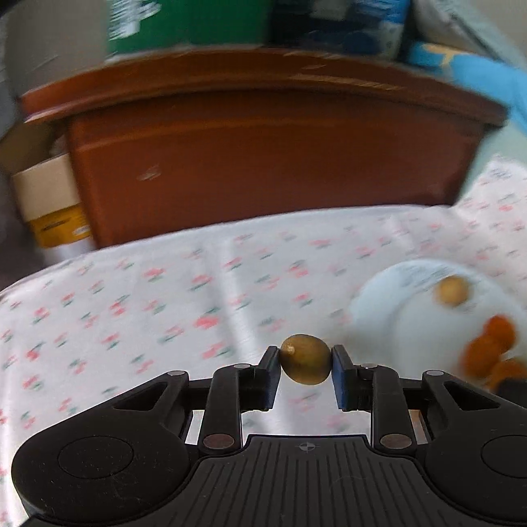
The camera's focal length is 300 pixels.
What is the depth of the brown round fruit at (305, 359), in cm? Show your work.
Real size ≈ 2.5 cm
Opposite edges: (305, 335), (305, 384)
Apparent size = 384 − 335 = 49 px
Depth = focal length × real size ÷ apparent size = 300 × 2.5 ÷ 49 = 15.3 cm
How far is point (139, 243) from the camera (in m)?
0.247
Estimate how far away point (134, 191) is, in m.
0.219
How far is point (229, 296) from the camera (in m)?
0.231
